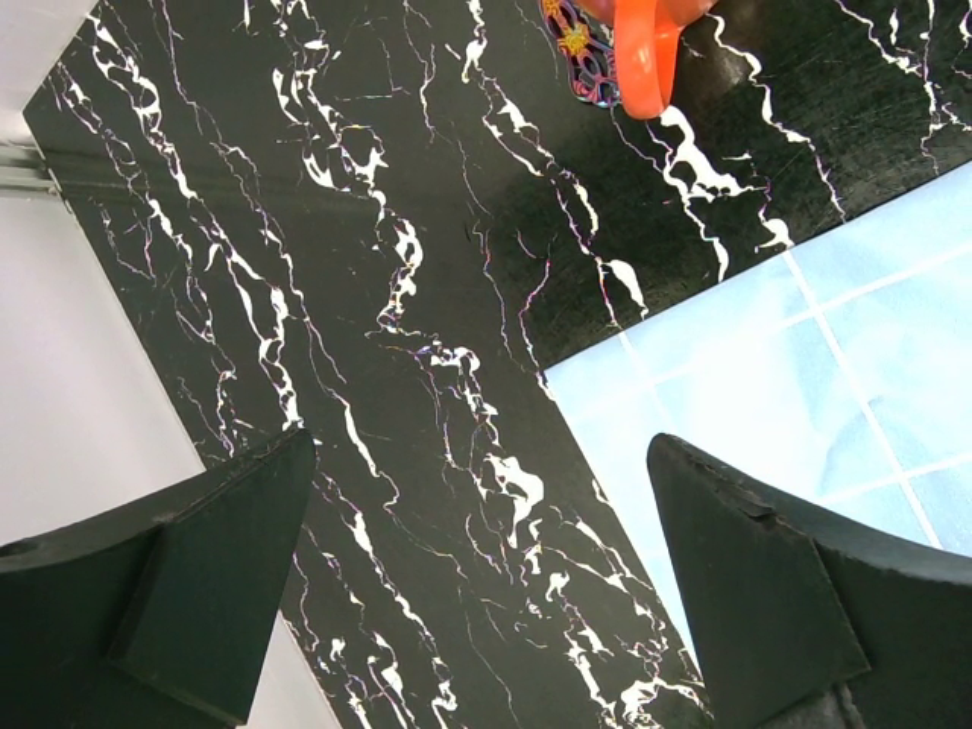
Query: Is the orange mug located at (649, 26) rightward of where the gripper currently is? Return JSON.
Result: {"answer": true}
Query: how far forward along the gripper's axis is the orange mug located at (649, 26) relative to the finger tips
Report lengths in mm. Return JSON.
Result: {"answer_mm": 123}
